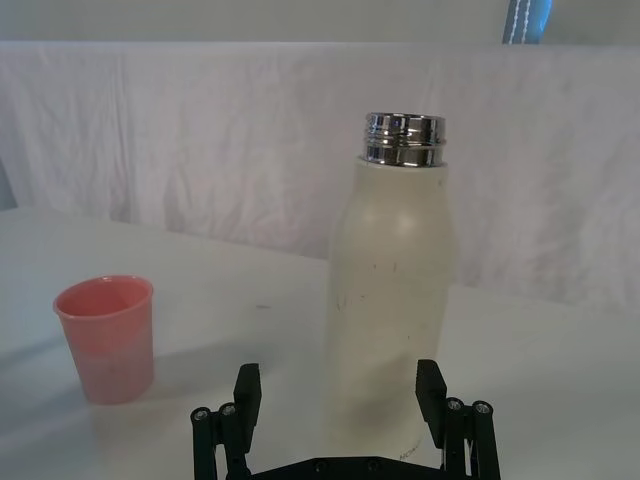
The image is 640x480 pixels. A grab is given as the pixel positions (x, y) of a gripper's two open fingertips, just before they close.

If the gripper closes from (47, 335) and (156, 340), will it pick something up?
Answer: Yes

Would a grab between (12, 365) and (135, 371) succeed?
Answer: No

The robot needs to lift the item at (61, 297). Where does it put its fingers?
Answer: [[43, 342], [170, 314]]

